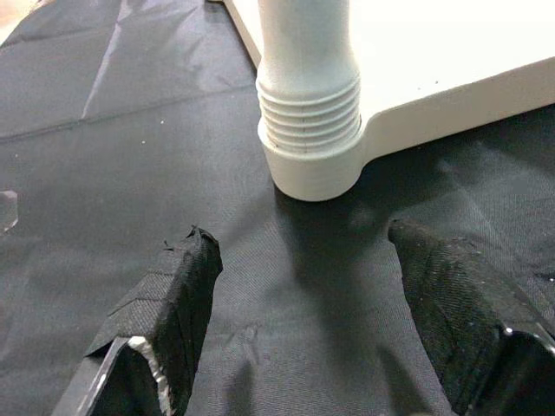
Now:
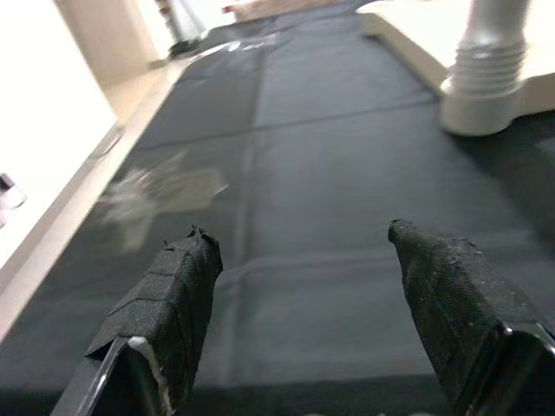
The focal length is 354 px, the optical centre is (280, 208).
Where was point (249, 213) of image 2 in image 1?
[41, 260]
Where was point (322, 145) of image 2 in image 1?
[156, 144]
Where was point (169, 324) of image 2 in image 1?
on the gripper
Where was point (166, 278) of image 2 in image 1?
on the gripper
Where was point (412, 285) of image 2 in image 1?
on the gripper
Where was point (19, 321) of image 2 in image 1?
out of view
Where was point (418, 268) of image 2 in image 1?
on the gripper
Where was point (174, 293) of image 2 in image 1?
on the gripper
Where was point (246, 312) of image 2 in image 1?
out of view
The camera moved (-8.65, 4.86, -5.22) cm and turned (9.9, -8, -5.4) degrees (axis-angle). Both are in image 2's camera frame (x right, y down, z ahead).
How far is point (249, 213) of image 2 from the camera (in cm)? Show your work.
Match in image 1: (41, 260)
Lens distortion: small
Without the rotation = (41, 260) rotated by (-9.9, 8, 5.4) degrees = (94, 298)
Disparity in x = 94 - 249 = -155 px
Pixels from centre = 94 - 280 = -186 px
Depth = (focal length * move right - pixels from centre * move ahead) / disparity = (354 * (-8.65) - (-186) * (-5.22)) / (-155) = (-3062.1 - 970.92) / (-155) = -4033.02 / (-155) = 26.0 cm
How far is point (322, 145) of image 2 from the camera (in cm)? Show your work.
Match in image 1: (156, 144)
Lens distortion: small
Without the rotation = (156, 144) rotated by (-9.9, 8, 5.4) degrees = (214, 199)
Disparity in x = 214 - 322 = -108 px
Pixels from centre = 214 - 280 = -66 px
Depth = (focal length * move right - pixels from centre * move ahead) / disparity = (354 * (-8.65) - (-66) * (-5.22)) / (-108) = (-3062.1 - 344.52) / (-108) = -3406.62 / (-108) = 31.5 cm
